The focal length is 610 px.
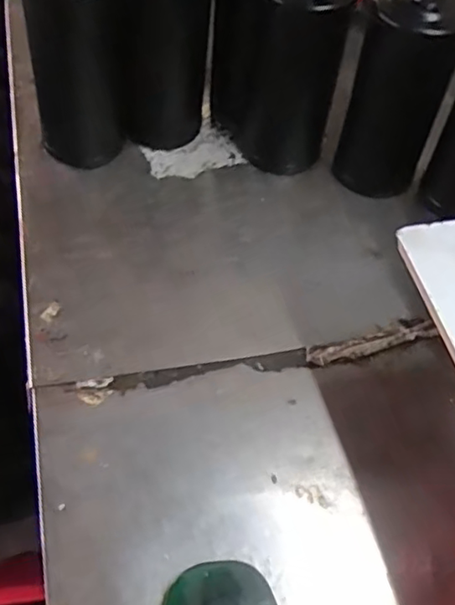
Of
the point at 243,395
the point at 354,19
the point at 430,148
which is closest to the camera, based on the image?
the point at 243,395

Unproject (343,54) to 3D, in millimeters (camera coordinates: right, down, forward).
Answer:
(98, -209, 527)

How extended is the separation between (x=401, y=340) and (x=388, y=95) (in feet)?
0.71

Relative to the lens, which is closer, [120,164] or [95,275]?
[95,275]

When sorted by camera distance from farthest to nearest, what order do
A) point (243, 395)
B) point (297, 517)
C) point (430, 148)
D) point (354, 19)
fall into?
1. point (430, 148)
2. point (354, 19)
3. point (243, 395)
4. point (297, 517)

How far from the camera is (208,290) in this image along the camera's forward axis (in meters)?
0.52

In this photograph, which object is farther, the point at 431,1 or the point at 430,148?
the point at 430,148

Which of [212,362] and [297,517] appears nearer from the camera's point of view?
[297,517]

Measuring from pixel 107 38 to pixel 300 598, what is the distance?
0.45 metres

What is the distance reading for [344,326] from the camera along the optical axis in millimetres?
496

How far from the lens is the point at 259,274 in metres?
0.53

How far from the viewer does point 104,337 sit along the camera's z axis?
0.47 metres

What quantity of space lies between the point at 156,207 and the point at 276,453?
0.27 meters

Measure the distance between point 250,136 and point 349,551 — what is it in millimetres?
405

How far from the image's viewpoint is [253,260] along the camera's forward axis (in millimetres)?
543

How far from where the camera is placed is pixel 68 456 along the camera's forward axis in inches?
16.01

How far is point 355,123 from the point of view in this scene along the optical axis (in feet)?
1.88

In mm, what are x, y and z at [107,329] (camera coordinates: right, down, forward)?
(-95, 22, 478)

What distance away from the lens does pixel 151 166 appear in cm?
59.3

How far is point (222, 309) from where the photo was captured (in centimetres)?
50.1

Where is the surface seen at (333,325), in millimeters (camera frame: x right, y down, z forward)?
(87, 20, 496)

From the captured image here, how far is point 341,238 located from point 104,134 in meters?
0.25

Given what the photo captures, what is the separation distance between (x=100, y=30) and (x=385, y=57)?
23.5 cm
